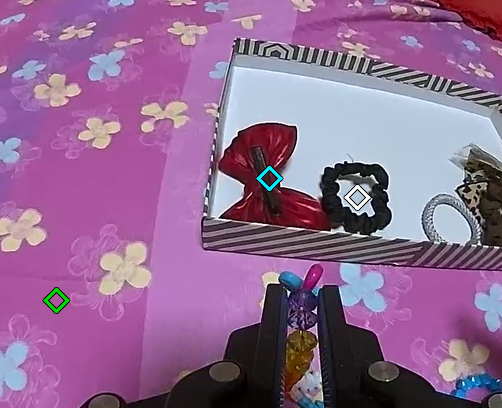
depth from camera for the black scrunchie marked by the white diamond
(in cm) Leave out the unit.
30.6
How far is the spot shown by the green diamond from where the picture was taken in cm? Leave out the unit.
22.4
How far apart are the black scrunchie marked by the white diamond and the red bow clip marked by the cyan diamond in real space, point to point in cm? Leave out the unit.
7.9
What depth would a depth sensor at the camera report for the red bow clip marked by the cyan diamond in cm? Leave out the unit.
27.4
